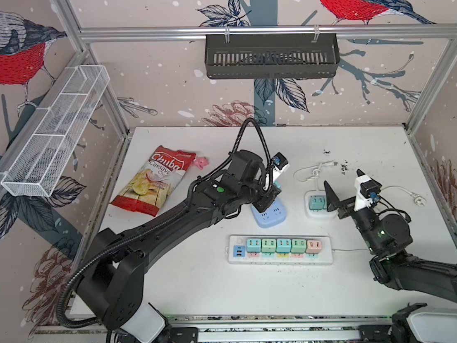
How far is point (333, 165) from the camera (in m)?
1.09
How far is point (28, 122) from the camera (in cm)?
75.1
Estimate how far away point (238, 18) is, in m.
0.95
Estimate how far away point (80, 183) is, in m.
0.99
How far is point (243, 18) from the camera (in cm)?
94.6
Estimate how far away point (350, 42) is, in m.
1.00
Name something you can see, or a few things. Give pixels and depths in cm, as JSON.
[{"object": "white multicolour power strip", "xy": [275, 250], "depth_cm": 85.6}, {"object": "green charger plug", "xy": [299, 246], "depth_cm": 83.9}, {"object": "pink USB charger plug", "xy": [313, 247], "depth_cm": 83.6}]
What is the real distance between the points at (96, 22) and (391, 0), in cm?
90.3
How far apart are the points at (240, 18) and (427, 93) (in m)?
0.74
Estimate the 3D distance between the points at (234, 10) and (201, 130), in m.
0.50
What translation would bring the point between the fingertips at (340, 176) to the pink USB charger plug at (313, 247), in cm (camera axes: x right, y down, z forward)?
-6.9, 19.9, 2.6
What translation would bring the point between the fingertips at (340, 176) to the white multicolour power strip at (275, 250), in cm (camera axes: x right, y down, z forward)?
-17.4, 21.4, 4.6
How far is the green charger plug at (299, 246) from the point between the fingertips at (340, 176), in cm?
22.7
